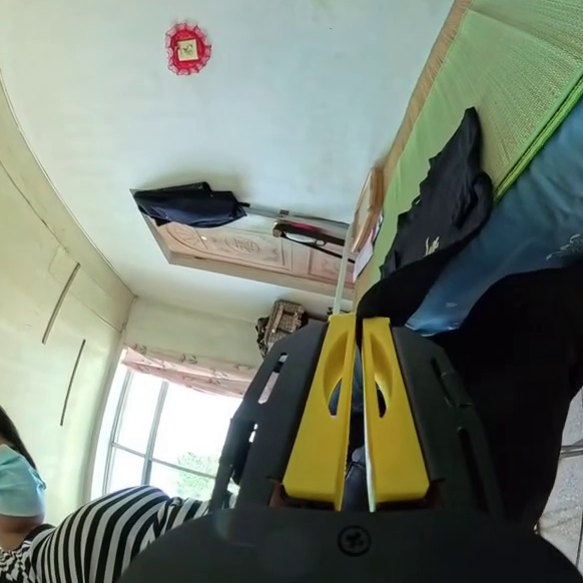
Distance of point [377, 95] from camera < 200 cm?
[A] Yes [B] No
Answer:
A
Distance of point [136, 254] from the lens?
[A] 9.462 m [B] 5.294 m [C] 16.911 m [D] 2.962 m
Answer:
D
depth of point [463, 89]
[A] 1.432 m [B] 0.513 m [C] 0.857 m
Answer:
B
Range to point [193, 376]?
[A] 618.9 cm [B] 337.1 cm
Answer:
B
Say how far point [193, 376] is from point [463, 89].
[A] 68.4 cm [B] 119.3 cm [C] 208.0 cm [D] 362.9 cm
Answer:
D
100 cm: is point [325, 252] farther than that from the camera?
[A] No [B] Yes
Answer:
B
